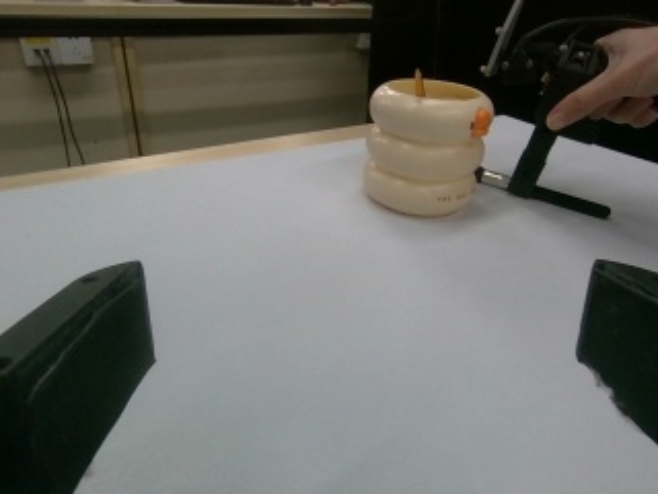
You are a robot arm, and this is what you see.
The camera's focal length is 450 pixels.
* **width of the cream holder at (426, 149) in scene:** 10 cm
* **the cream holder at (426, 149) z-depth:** 35 cm
